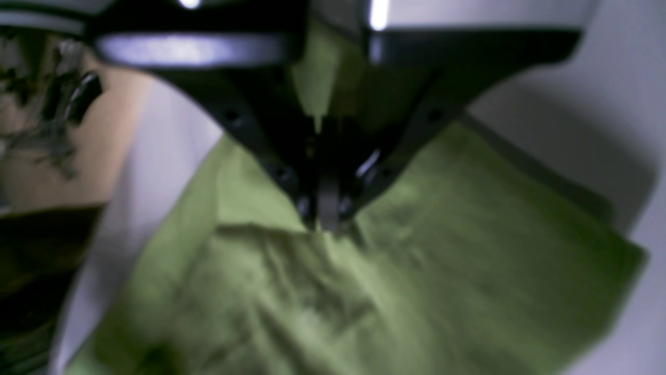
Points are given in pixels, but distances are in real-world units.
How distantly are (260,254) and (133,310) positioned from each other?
138 mm

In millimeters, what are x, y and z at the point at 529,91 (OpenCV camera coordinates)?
(72, -35, 102)

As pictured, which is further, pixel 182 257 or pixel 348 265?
pixel 182 257

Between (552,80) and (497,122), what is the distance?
2.1 centimetres

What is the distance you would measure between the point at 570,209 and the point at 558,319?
0.040 meters

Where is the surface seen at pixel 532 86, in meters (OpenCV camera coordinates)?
(0.072, -0.036, 0.101)

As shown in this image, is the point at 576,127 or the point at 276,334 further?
the point at 276,334

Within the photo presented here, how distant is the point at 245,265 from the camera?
16.7cm

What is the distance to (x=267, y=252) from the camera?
0.159 meters

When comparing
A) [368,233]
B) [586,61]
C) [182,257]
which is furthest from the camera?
[182,257]

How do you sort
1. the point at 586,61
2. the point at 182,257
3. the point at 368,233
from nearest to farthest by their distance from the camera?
1. the point at 586,61
2. the point at 368,233
3. the point at 182,257

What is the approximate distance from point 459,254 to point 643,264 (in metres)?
0.056

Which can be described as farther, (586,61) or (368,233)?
(368,233)

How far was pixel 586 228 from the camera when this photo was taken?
97 mm

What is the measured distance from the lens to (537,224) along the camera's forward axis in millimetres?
103

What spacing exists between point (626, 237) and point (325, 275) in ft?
0.395

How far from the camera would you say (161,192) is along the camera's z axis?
0.657ft

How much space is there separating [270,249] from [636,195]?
0.159 m

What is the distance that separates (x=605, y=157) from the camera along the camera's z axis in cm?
9.4

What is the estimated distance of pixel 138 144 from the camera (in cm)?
20.7

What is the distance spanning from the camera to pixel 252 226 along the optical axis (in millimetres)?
165

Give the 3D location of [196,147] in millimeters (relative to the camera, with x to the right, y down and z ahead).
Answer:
(-91, -26, 181)

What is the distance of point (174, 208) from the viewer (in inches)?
7.66
